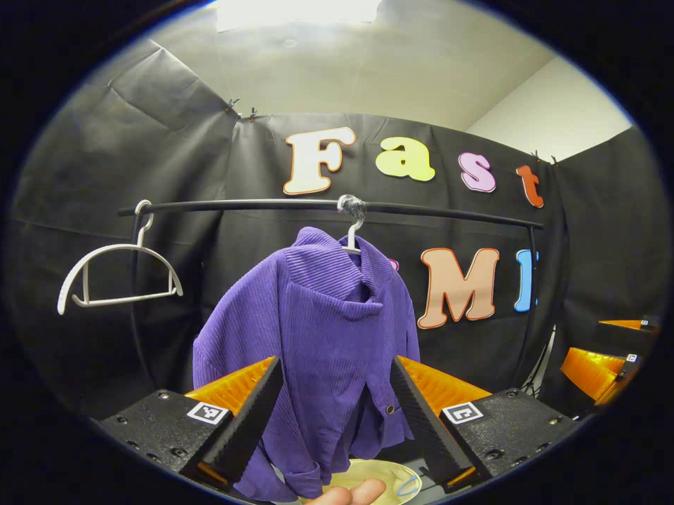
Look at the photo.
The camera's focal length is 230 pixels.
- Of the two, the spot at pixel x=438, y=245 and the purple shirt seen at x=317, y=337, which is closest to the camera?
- The purple shirt seen at x=317, y=337.
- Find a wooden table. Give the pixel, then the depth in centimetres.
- Not in the image.
